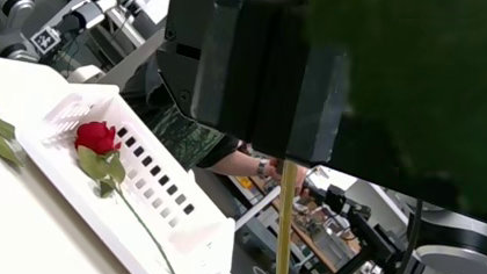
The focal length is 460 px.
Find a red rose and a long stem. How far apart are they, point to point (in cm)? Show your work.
Red rose: at (99, 137), depth ≈ 79.5 cm
Long stem: at (116, 189), depth ≈ 80.0 cm
Gap across the image ≈ 9.7 cm
Depth gap = 80.0 - 79.5 = 0.5 cm
Total distance = √(gap across the image² + depth gap²) = √(9.7² + 0.5²) = 9.7 cm
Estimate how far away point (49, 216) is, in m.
0.608
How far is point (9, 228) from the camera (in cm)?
52.3
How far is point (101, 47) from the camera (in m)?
3.732
